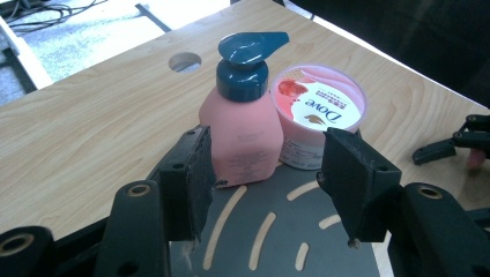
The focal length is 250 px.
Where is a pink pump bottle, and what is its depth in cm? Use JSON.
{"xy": [238, 112], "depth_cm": 18.6}
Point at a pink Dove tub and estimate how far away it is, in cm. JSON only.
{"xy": [319, 97], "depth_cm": 24.6}
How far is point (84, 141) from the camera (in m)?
0.291
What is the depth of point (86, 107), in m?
0.321
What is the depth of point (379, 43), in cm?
119.3
